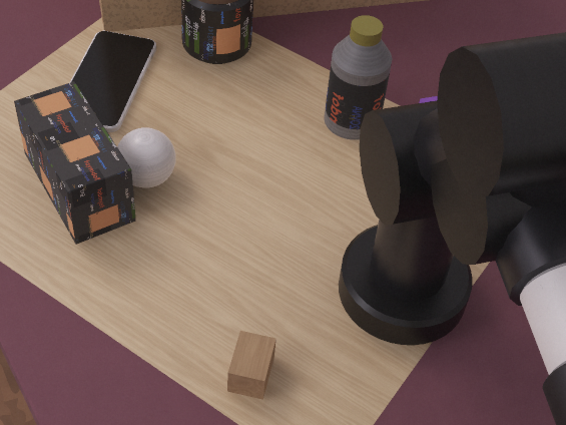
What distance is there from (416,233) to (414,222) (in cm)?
1.2

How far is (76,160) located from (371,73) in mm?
287

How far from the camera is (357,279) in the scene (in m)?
0.814

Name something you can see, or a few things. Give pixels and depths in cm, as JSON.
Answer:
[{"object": "ball", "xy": [148, 156], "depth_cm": 87.1}, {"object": "jar", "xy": [216, 8], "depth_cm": 97.0}, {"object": "bottle", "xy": [357, 77], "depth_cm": 90.7}, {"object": "box", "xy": [76, 161], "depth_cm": 83.1}]

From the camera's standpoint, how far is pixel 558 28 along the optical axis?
1.108 metres

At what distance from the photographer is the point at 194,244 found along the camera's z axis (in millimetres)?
872

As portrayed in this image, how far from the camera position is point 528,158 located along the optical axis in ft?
1.680

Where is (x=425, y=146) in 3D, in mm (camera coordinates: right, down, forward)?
(97, -45, 648)

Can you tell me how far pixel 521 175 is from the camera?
0.519 metres

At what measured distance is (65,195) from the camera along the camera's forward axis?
0.820m

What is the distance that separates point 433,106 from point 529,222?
0.152m

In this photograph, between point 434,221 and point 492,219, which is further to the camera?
point 434,221

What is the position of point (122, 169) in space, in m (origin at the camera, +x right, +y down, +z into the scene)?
(-0.139, -0.037, 0.828)

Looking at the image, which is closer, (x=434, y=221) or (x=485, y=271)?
(x=434, y=221)

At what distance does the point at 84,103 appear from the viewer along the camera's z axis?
0.878m

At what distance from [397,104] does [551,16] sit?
0.834ft

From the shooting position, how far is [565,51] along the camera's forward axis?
1.710ft
